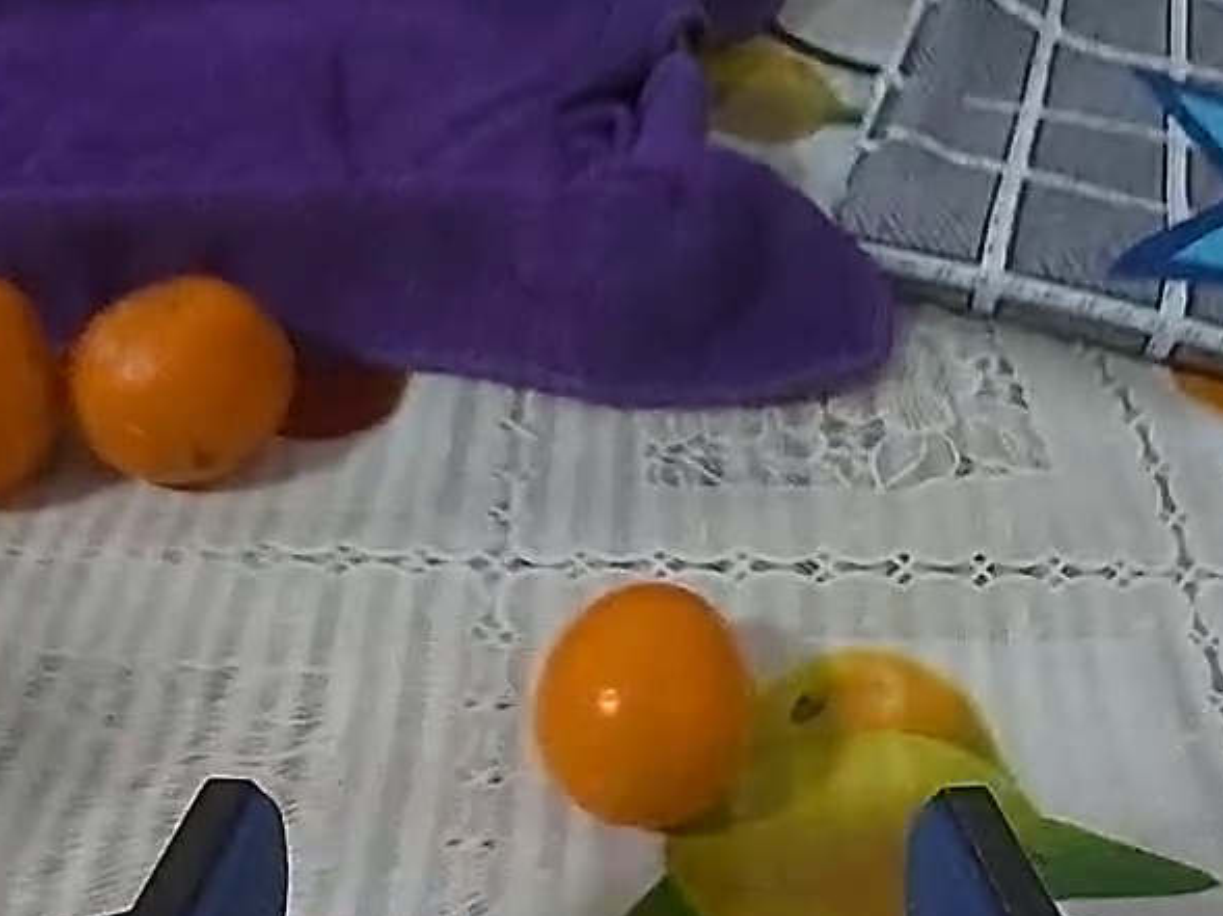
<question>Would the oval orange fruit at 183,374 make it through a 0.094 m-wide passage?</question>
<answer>yes</answer>
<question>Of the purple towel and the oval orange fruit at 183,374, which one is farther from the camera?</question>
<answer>the purple towel</answer>
